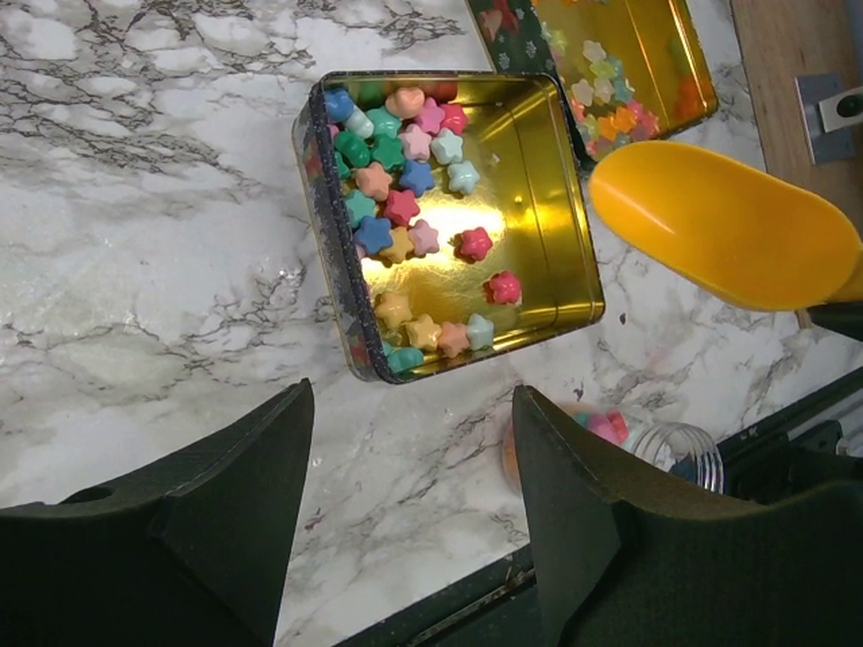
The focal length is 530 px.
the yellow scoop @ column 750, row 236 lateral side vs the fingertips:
right
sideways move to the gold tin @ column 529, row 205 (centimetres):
right by 7.4
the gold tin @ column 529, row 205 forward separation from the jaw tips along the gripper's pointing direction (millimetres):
233
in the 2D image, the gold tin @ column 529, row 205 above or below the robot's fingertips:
above
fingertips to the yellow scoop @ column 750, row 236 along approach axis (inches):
4.5
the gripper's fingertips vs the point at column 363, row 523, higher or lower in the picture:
higher
